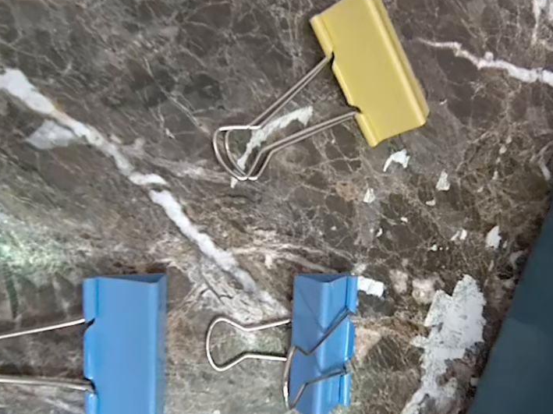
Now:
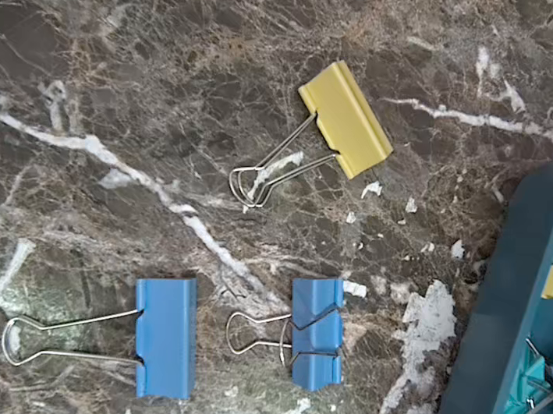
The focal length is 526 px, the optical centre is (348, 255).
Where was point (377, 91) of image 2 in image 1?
[411, 29]
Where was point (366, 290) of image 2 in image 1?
[384, 288]
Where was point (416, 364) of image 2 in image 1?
[437, 376]
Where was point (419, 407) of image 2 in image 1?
out of view
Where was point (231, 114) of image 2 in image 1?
[217, 49]
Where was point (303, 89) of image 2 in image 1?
[317, 20]
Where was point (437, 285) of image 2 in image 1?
[466, 281]
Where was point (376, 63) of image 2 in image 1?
out of view
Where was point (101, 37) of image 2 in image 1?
out of view
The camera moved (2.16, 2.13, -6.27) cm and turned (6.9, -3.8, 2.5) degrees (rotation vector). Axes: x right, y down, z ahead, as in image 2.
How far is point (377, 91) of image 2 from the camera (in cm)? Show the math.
Match in image 1: (411, 29)
Lens distortion: small, but non-square pixels can throw off triangulation
Depth ≈ 28.6 cm
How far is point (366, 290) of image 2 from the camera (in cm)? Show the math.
Match in image 1: (384, 288)
Lens distortion: small
With the camera's turn undone = (384, 288) rotated by (-6.9, 3.8, -2.5) degrees = (423, 350)
Shift in y = 350 - 290 = 60 px
Pixels from centre = 350 - 255 = 95 px
Depth = (focal length · move down - pixels from centre · move ahead) / shift = (526 · 2.13 - 95 · (-6.27)) / 60 = (1120.38 - (-595.65)) / 60 = 1716.03 / 60 = 28.6 cm
